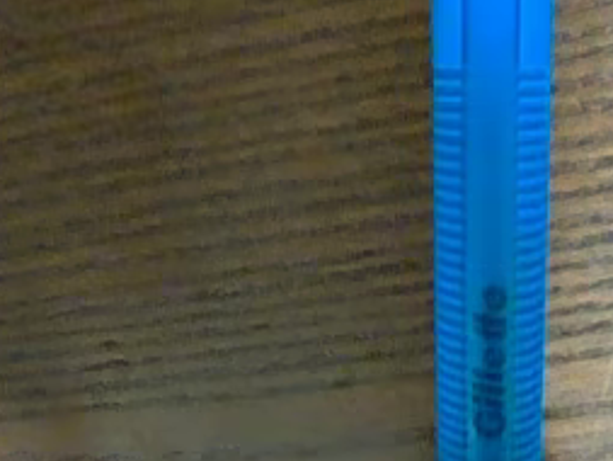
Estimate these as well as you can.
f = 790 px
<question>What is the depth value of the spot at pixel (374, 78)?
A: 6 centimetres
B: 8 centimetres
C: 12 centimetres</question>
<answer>B</answer>
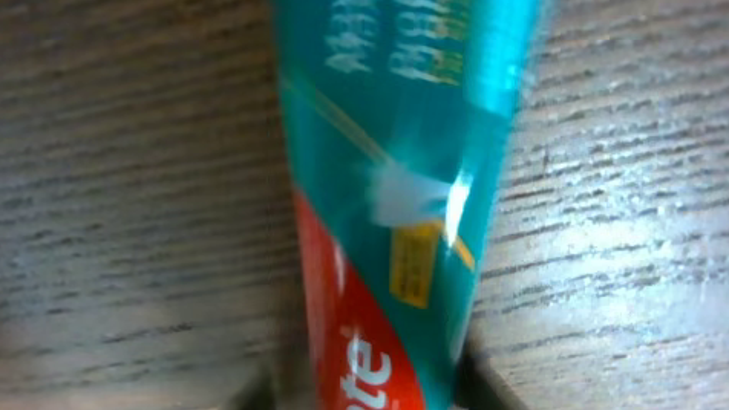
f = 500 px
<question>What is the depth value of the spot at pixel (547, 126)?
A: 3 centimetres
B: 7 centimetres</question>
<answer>B</answer>
